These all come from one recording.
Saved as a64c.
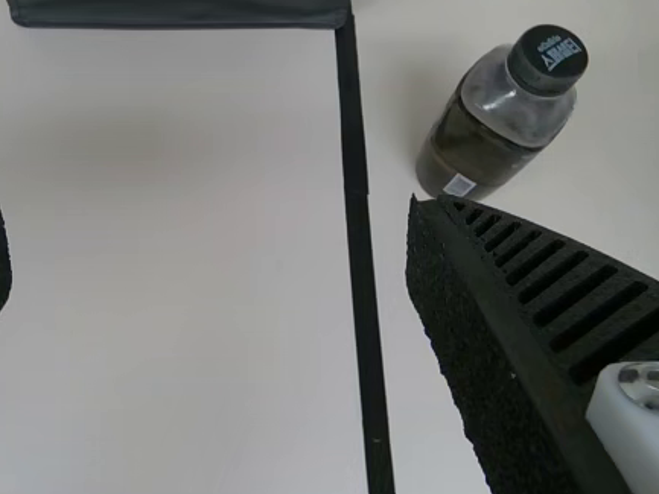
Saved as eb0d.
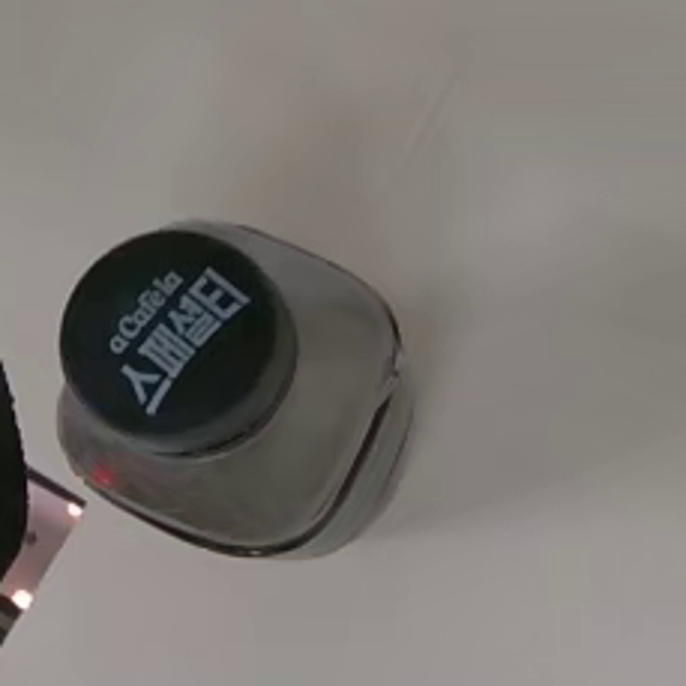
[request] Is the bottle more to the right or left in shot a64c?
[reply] right
